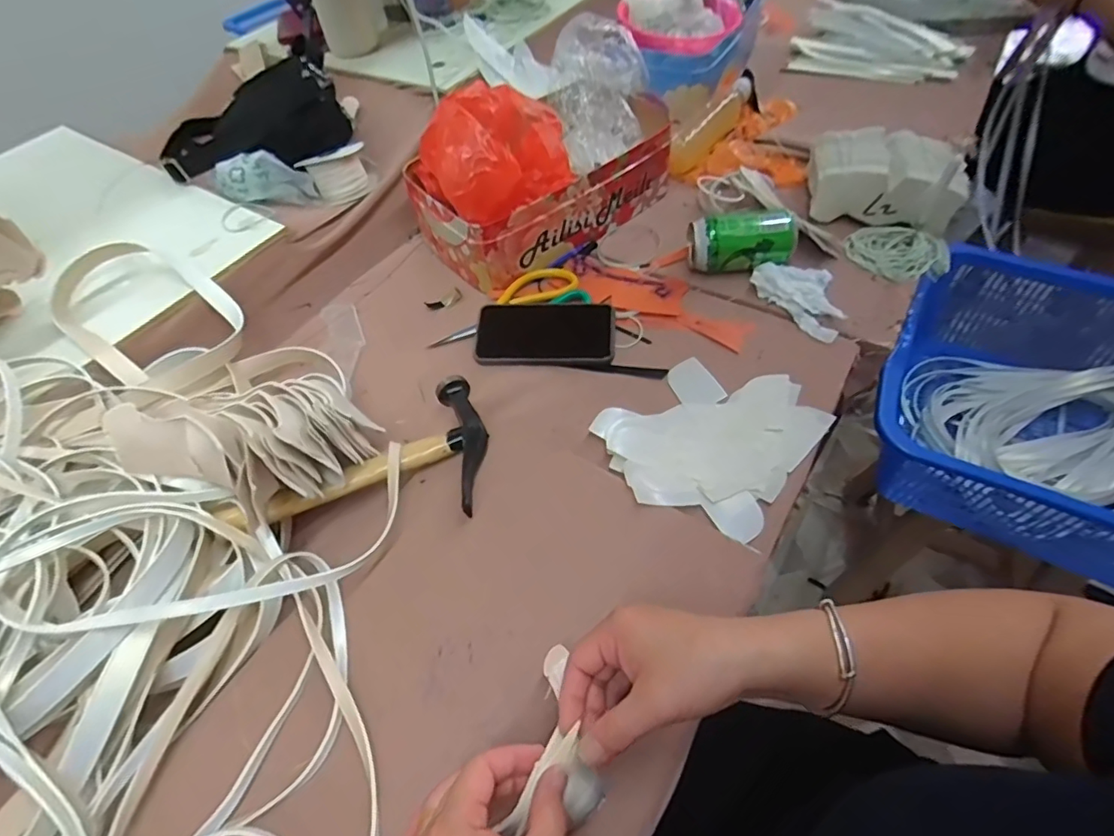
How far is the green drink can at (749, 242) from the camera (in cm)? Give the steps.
Edge pixels: (688, 246), (797, 235)
Actual span ≈ 12.9 cm
Apparent span = √((797 − 688)² + (246 − 235)²) = 110 px
Focal length ≈ 560 px
Distance from the camera = focal length × actual span ÷ apparent span = 560 × 12.9 ÷ 110 = 65.7 cm
